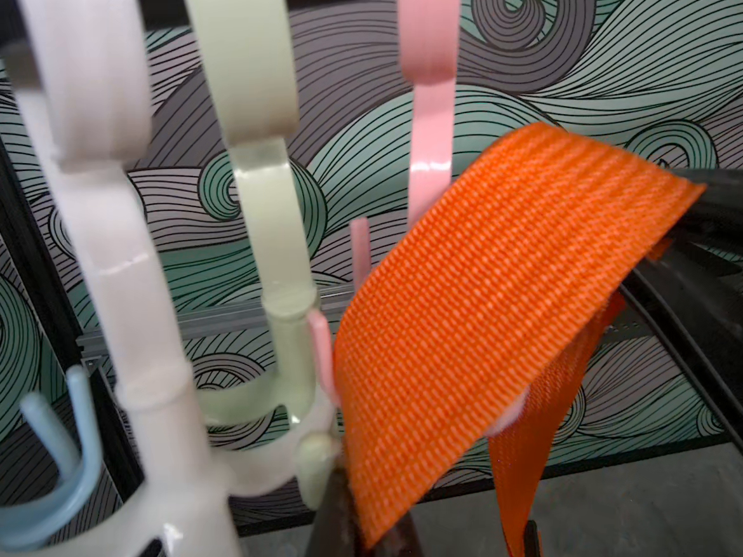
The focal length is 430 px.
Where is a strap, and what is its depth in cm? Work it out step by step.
Pixel: (495, 284)
Edge pixels: (391, 526), (579, 136)
Size in the image = sqrt((579 - 391)**2 + (526 - 136)**2) = 433 px
True size ~ 7.7 cm
Distance = focal length * true size / size in the image = 430 * 7.7 / 433 = 7.6 cm
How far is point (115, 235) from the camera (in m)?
0.071
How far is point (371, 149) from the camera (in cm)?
58.6
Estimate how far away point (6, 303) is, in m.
0.536
